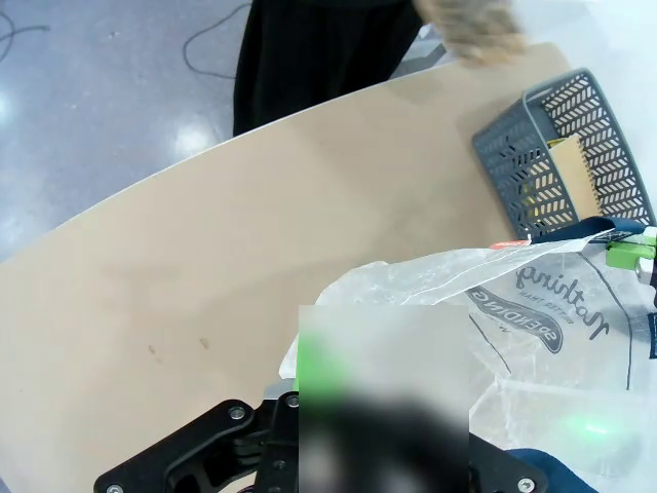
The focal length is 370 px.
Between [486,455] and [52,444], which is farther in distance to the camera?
[52,444]

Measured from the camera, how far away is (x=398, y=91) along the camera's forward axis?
16.09 inches

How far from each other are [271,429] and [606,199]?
557 mm

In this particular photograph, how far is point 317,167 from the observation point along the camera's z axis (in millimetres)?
390

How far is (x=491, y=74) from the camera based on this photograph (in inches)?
17.51

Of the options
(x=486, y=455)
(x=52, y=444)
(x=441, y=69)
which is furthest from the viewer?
(x=441, y=69)

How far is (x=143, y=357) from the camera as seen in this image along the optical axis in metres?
0.35

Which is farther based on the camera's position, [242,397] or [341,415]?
[242,397]

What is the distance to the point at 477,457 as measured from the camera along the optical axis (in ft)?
0.25

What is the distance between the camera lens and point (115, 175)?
2.473 feet

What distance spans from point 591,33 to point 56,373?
5.118 feet

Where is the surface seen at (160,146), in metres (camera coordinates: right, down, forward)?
(-0.374, -0.253, 0.794)

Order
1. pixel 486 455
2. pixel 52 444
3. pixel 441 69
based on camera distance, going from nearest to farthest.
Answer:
pixel 486 455
pixel 52 444
pixel 441 69

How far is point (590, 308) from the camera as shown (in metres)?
0.23

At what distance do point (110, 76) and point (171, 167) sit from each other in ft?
2.21

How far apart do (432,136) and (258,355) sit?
1.057 feet

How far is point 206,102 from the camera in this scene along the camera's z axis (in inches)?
33.17

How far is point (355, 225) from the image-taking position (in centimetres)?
39.9

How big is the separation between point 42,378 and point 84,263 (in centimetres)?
14.2

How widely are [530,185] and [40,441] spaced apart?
2.109 ft

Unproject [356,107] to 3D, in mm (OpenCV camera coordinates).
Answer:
(41, -167, 398)

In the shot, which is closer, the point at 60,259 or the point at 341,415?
the point at 341,415

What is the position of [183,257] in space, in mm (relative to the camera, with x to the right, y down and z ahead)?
(-140, 3, 363)
